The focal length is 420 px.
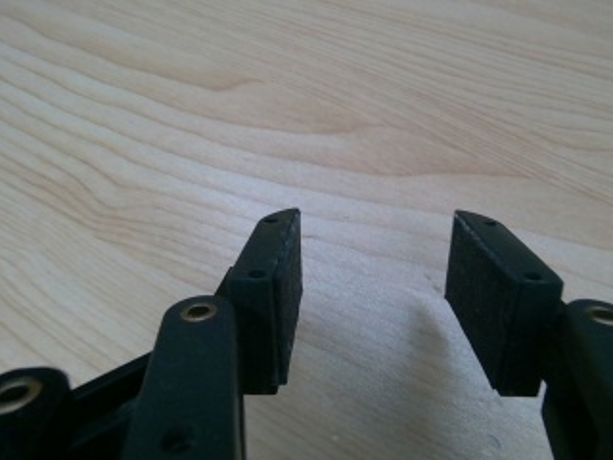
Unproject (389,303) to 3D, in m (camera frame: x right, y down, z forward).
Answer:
(0.024, 0.021, 0.119)

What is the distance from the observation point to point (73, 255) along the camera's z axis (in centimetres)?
13.1

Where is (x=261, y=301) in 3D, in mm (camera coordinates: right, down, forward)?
(-8, 13, 74)

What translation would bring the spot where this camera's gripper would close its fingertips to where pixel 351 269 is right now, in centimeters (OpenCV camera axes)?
(-0.5, 0.3, 1.4)

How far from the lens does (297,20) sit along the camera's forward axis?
0.191 metres

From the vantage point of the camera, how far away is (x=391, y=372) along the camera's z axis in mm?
109

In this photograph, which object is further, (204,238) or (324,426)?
(204,238)

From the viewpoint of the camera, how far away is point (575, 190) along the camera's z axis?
0.137 metres

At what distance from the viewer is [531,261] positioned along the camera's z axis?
0.075m

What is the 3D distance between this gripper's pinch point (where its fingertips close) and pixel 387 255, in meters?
0.017

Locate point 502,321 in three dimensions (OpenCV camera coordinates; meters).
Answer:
(0.036, 0.017, 0.074)

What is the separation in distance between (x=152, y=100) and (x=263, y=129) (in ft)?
0.153

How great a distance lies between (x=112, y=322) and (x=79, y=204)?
45 millimetres

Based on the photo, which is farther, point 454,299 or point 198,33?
point 198,33

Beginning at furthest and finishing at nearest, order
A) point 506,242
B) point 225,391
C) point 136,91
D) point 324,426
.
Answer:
point 136,91 → point 324,426 → point 506,242 → point 225,391

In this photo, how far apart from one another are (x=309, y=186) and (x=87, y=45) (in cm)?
12.3

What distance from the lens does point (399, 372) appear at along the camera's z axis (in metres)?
0.109

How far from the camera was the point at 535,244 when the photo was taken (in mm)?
127

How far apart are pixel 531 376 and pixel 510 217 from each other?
0.071m

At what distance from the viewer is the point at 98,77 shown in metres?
0.174

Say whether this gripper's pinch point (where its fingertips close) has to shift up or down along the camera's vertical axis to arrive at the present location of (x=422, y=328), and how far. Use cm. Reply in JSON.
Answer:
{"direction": "down", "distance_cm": 1.9}

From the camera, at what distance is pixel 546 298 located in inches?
2.69

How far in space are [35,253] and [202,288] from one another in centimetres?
5.3

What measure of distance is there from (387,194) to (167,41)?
12.1 cm

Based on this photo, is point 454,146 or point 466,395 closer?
point 466,395

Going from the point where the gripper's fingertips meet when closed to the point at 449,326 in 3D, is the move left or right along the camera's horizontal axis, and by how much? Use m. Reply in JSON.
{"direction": "right", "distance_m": 0.022}

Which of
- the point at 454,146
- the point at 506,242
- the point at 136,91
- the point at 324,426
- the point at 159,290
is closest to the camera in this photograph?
the point at 506,242
